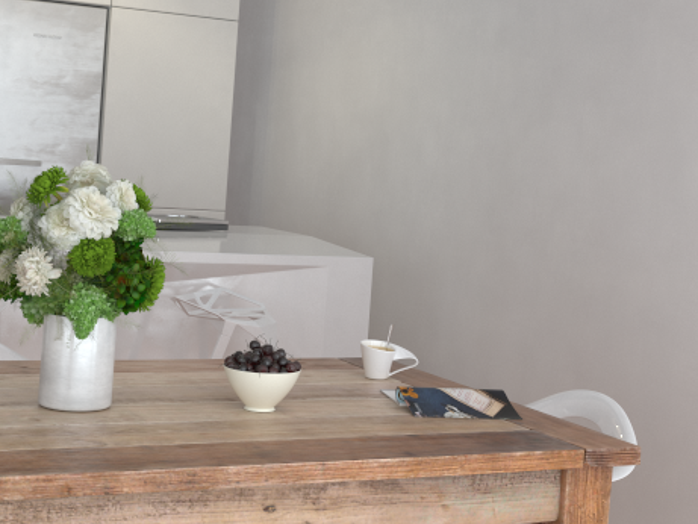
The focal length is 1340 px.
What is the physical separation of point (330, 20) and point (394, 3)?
1.92 feet

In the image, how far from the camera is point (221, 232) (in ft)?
16.2

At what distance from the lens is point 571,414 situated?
3168 millimetres

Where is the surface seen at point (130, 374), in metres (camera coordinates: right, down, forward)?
(-0.45, 0.23, 2.81)

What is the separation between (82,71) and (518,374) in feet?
8.44

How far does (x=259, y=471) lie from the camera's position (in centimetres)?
210

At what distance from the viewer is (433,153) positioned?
5.26 m

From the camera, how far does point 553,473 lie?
2.43 m

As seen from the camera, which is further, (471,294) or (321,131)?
(321,131)

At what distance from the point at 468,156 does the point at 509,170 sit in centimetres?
28

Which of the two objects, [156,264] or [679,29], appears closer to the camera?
[156,264]

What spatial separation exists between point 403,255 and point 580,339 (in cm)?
119

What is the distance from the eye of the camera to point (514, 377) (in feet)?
15.6

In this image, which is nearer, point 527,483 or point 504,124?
point 527,483

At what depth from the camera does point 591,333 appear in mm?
4382

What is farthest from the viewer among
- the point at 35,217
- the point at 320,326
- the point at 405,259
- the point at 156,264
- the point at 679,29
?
the point at 405,259

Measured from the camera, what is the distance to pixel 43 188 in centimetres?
231

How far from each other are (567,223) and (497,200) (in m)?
0.42

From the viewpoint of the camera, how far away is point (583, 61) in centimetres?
443

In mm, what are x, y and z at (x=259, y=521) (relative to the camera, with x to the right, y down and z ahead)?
(-142, 411, 2168)

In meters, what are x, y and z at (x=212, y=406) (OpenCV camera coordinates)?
(-0.25, 0.27, 2.53)

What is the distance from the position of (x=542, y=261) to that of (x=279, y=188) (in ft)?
7.15

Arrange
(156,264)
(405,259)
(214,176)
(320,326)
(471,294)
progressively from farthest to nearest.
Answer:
(214,176) > (405,259) > (471,294) > (320,326) > (156,264)
